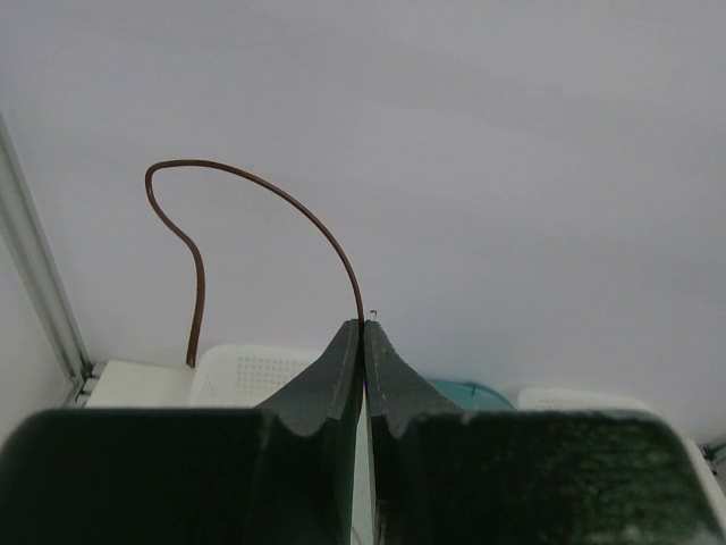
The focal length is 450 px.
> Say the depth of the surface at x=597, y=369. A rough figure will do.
70 cm
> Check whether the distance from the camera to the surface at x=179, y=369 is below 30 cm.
No
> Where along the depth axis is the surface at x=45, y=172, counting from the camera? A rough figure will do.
48 cm
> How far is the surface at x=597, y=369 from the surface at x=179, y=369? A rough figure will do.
68 cm
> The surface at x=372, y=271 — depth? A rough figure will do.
56 cm
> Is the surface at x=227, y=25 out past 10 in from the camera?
Yes
